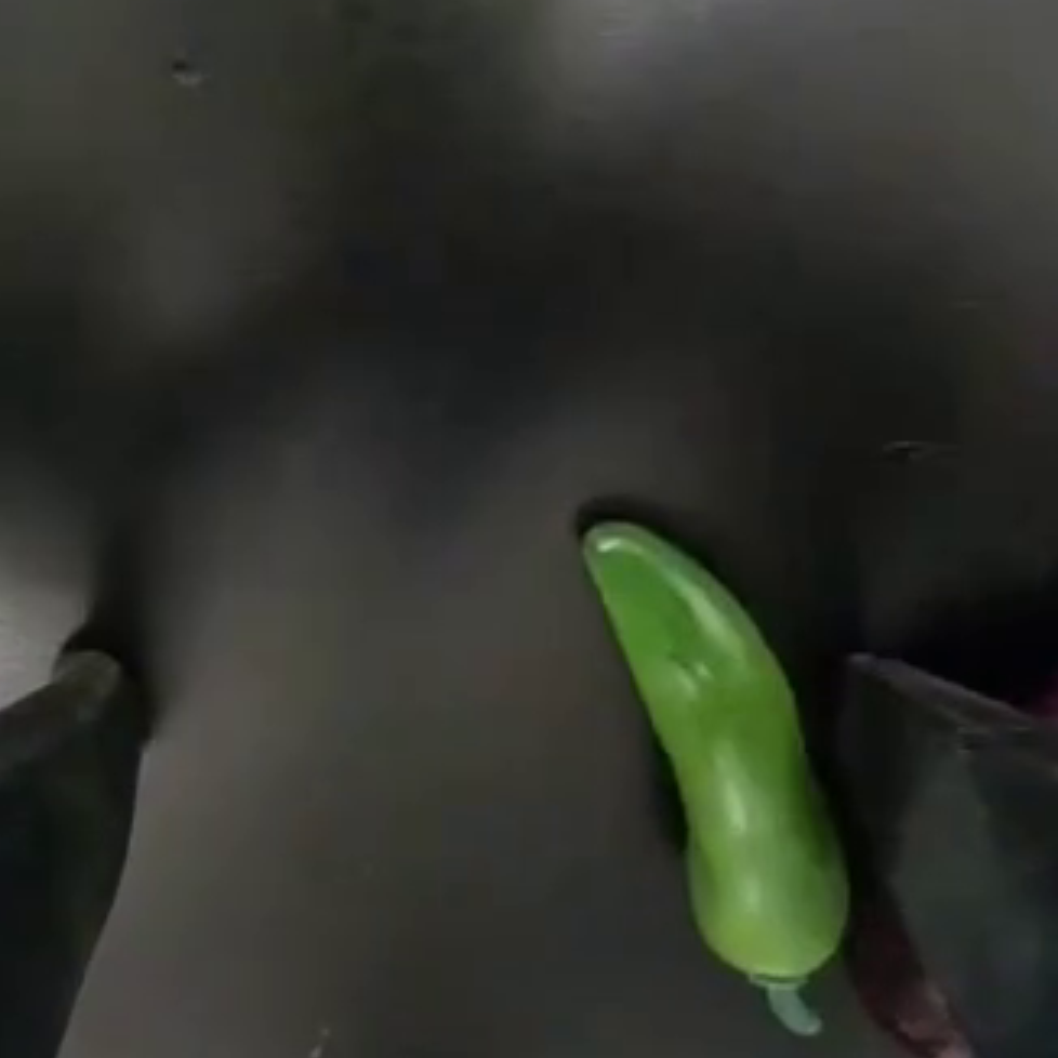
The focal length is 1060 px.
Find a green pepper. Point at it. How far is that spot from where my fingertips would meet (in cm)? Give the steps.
Where the fingertips would meet: at (496, 700), depth ≈ 11.0 cm
Green pepper: at (725, 748), depth ≈ 9.9 cm
Forward = object depth - fingertip depth = 9.9 - 11.0 = -1.1 cm
Right of the fingertips ≈ 2.1 cm
Down from the fingertips ≈ 0.3 cm
Distance = √(forward² + right² + down²) = √((-1.1)² + 2.1² + 0.3²) = 2.4 cm
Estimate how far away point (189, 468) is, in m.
0.099
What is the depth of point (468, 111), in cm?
8.6
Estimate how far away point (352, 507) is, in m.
0.102
